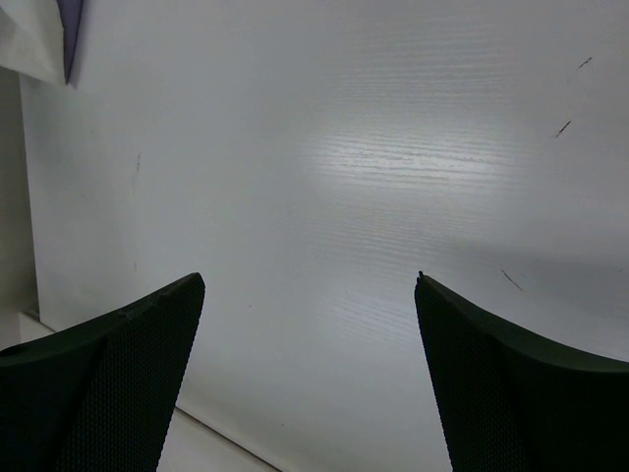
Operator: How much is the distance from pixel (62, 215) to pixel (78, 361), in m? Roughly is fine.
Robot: 0.62
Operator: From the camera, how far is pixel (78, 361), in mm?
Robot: 74
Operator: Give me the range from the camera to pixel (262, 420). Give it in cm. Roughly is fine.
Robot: 39
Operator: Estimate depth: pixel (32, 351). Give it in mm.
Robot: 75
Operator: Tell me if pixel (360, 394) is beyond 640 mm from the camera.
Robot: No.
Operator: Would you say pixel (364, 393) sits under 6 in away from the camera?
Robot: No.
